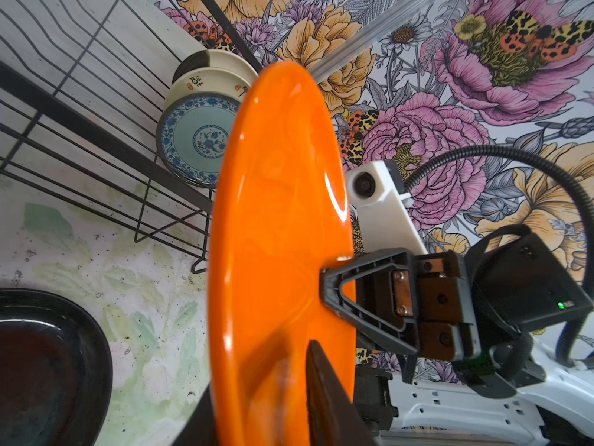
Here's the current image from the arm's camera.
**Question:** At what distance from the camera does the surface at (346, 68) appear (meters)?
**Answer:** Estimated at 0.792 m.

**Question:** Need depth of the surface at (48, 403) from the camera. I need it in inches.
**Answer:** Its depth is about 7.1 in.

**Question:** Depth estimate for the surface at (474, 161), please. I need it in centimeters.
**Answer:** Around 65.7 cm.

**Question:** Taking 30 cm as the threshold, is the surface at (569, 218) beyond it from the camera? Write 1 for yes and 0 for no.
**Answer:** 1

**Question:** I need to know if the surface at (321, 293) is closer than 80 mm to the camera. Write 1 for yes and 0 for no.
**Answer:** 0

